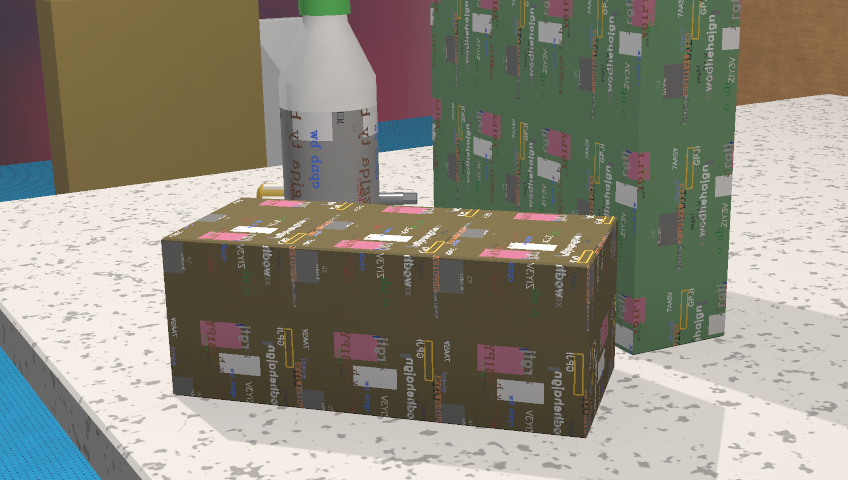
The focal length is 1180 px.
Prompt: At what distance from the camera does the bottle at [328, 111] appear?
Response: 67.3cm.

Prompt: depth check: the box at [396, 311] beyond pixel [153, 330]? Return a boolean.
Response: False

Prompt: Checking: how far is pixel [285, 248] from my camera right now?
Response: 49.1cm.

